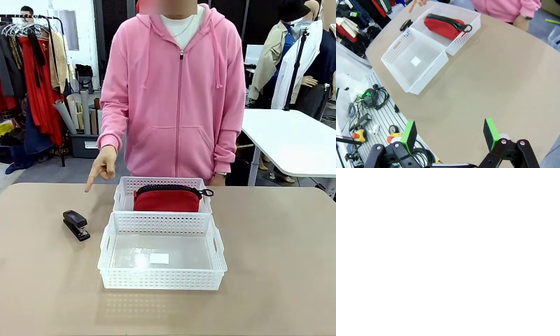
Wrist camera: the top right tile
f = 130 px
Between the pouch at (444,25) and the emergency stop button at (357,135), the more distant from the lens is the emergency stop button.
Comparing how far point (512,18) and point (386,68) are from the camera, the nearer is point (512,18).
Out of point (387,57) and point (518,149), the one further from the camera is point (387,57).
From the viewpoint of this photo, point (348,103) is 163.7cm away.
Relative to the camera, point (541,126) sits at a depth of 30.8cm.
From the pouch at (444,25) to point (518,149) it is 50.5cm.
